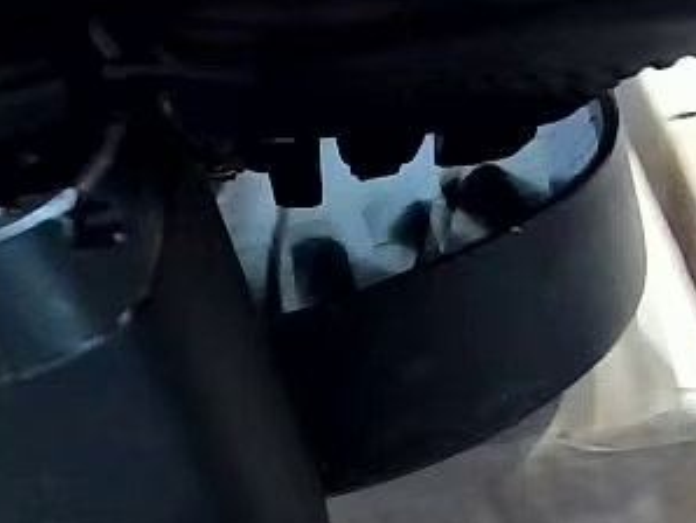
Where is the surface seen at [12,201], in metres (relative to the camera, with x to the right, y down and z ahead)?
(-0.029, -0.005, 0.061)

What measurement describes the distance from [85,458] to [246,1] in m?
0.04

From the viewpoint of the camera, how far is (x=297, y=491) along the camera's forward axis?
0.08 meters

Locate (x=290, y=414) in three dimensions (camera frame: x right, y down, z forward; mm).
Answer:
(-7, 20, 89)

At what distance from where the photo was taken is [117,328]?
0.06 m

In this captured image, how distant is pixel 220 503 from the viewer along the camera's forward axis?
0.222 ft

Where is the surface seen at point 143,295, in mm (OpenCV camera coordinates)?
(-18, 3, 60)

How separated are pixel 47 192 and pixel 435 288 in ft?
0.18

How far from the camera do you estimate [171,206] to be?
0.207 feet

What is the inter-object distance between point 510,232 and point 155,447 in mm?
59

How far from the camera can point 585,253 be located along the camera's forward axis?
107 millimetres

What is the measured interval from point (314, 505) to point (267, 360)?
0.02 meters

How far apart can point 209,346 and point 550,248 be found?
5.6 centimetres

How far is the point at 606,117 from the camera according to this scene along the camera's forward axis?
117mm

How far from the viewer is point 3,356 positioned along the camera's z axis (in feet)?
0.18

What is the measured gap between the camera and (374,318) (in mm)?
97

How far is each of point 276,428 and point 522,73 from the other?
0.05 meters

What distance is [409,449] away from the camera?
0.10 meters
